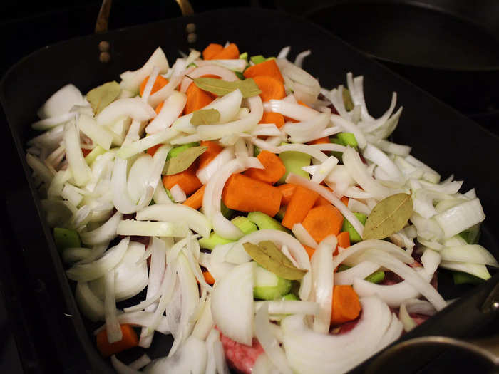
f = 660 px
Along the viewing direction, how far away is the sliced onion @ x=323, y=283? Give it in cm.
Roughly 43.2 cm.
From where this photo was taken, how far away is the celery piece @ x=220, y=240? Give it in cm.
Roughly 47.3 cm.
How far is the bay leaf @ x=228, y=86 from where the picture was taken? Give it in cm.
Roughly 52.9 cm.
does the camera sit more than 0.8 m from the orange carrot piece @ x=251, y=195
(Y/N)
N.
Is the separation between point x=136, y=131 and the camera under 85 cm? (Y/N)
Y.
